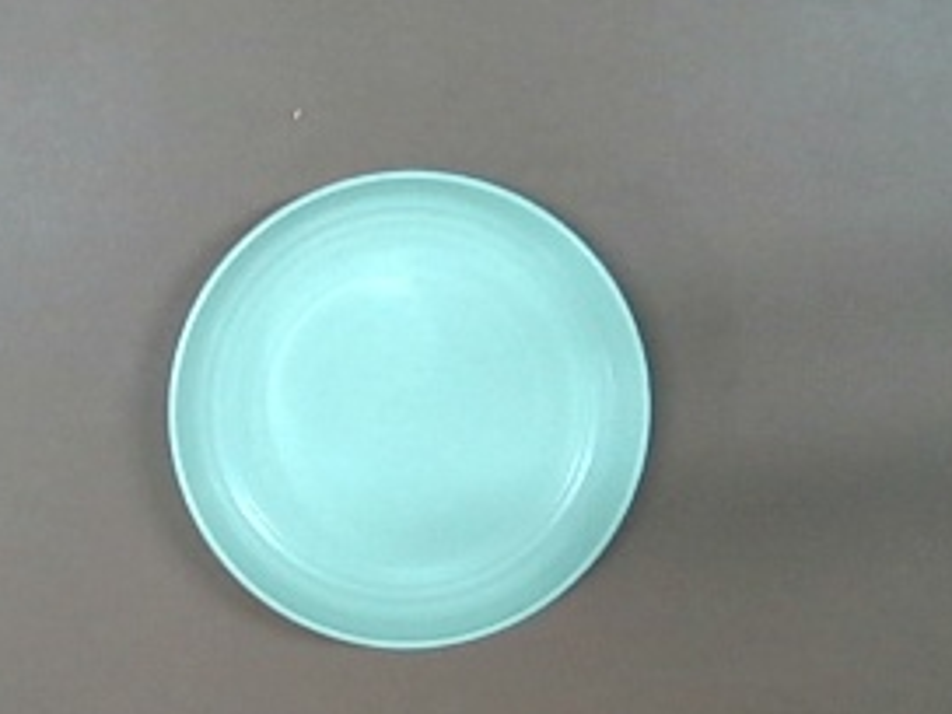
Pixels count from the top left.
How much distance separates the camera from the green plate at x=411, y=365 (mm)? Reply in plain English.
Looking through the camera, the green plate at x=411, y=365 is about 532 millimetres away.
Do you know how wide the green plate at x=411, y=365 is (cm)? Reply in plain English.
In reality, the green plate at x=411, y=365 is 18.3 centimetres wide.
